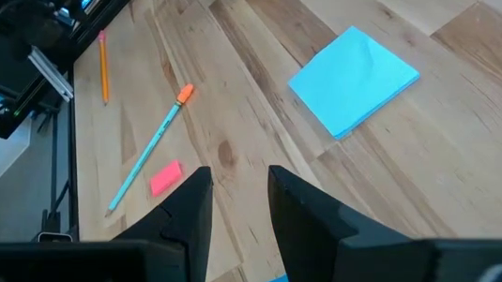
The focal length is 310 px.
- To make the blue notepad located at <354, 77>'s bounding box enclose the small pink eraser located at <168, 176> as well, do you extend it on the left or right side?
- left
- If a detector's box slid from the blue notepad located at <354, 77> onto the small pink eraser located at <168, 176> by mistake, did it slide right or left?
- left
- With y measured upward from the image's bottom edge, which of the small pink eraser located at <168, 176> or the blue notepad located at <354, 77> comes first when sorting by y descending?
- the blue notepad
